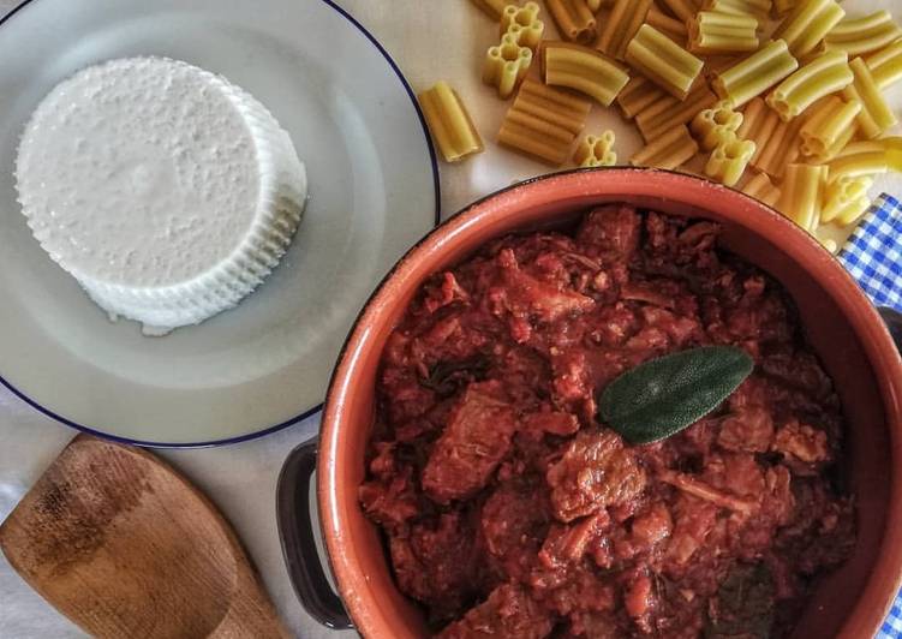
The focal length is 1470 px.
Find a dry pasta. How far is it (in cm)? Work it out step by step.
Position in the image: (543, 121)
Edge pixels: (497, 138), (591, 105)
Apparent span = sqrt((591 - 497)**2 + (138 - 105)**2) = 100 px
True span ~ 4.8 cm
Distance = focal length * true span / apparent span = 1470 * 4.8 / 100 = 70.6 cm
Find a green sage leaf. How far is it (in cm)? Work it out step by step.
Position in the image: (671, 392)
Edge pixels: (602, 422), (751, 358)
Apparent span = sqrt((751 - 602)**2 + (422 - 358)**2) = 162 px
True span ~ 6.4 cm
Distance = focal length * true span / apparent span = 1470 * 6.4 / 162 = 58.1 cm
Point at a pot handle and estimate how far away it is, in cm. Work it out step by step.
Position in the image: (305, 541)
Edge pixels: (291, 452), (324, 625)
Apparent span = sqrt((324 - 291)**2 + (625 - 452)**2) = 176 px
True span ~ 7.8 cm
Distance = focal length * true span / apparent span = 1470 * 7.8 / 176 = 65.1 cm
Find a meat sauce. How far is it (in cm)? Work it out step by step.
Position in the image: (568, 479)
Edge pixels: (381, 400), (849, 497)
Apparent span = sqrt((849 - 381)**2 + (497 - 400)**2) = 478 px
True span ~ 19.4 cm
Distance = focal length * true span / apparent span = 1470 * 19.4 / 478 = 59.7 cm
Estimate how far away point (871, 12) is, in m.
0.73
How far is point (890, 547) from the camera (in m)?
0.57
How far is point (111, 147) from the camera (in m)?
0.69
